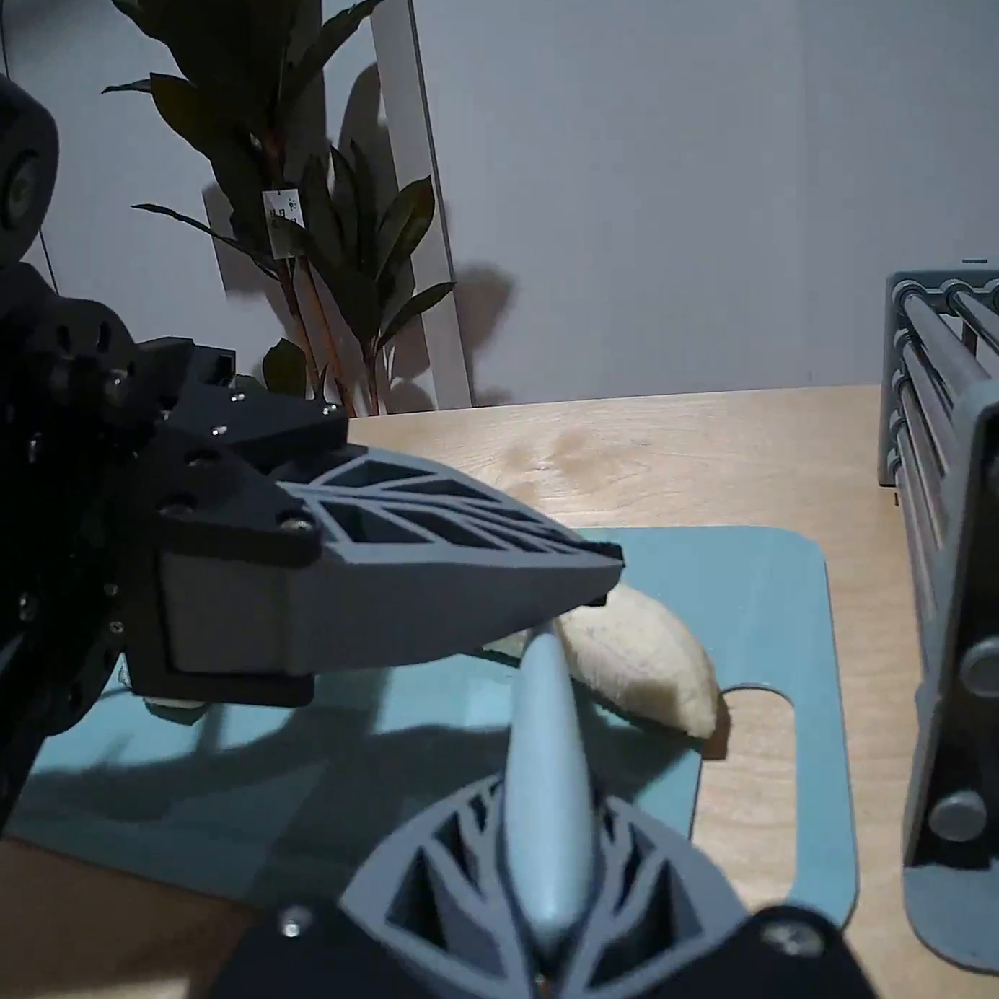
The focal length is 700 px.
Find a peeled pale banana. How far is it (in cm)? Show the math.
Pixel: (640, 665)
Edges: (613, 706), (678, 618)
Span in pixels = √((678 - 613)² + (706 - 618)²) = 109 px
Physical span ≈ 2.7 cm
Depth = focal length · physical span / span in pixels = 700 · 2.7 / 109 = 17.3 cm
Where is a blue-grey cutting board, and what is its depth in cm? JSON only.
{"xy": [759, 592], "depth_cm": 22.6}
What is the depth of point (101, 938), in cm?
13.7
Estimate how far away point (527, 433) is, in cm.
44.4
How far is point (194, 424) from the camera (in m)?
0.121
